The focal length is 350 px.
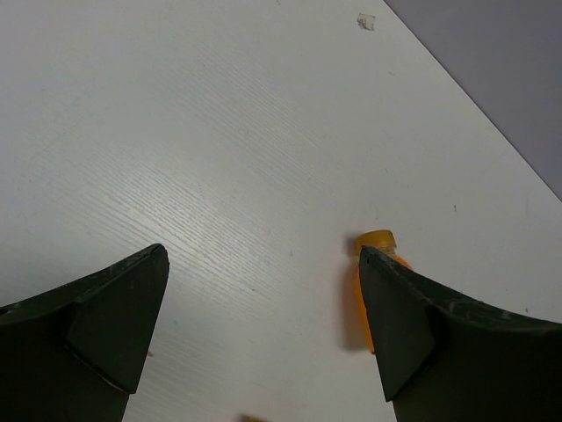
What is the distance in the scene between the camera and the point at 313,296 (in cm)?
34.7

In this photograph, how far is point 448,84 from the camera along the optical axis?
0.482m

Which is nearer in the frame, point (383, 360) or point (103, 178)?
point (383, 360)

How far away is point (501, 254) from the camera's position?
493 millimetres

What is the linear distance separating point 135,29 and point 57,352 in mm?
305

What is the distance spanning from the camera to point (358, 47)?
0.415m

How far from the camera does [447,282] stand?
435mm

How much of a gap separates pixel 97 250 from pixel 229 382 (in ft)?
0.518

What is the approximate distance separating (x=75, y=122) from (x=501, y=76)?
1.673ft

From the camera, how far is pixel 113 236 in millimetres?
273

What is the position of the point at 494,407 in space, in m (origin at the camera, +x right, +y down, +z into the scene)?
(0.040, 0.035, 0.062)

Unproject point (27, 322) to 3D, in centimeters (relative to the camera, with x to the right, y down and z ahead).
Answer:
(-4.8, 2.1, 6.6)

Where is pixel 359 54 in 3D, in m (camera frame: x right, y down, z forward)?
(0.103, -0.193, 0.414)

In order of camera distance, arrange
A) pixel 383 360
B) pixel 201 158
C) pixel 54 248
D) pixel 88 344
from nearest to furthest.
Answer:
pixel 88 344, pixel 383 360, pixel 54 248, pixel 201 158

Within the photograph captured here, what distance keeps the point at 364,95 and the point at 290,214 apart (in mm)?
180

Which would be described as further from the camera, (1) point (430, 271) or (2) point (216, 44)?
(1) point (430, 271)

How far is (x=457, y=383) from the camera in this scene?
0.228 ft

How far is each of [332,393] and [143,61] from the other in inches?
14.20

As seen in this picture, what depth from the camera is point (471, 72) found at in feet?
1.542

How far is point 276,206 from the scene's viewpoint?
0.340 m

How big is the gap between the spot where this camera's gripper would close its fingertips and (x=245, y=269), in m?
0.174

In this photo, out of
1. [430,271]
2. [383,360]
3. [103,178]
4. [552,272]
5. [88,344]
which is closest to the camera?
[88,344]

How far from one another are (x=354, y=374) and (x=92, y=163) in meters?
0.320

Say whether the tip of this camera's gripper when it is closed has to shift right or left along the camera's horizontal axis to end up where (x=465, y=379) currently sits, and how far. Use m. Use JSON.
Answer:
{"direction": "right", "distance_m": 0.043}

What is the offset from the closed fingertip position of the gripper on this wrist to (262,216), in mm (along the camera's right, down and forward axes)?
(-6, -14, 184)

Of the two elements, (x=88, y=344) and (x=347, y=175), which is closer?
(x=88, y=344)

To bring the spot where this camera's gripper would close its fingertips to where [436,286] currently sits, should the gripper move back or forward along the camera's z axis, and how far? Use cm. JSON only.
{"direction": "back", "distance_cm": 5.4}
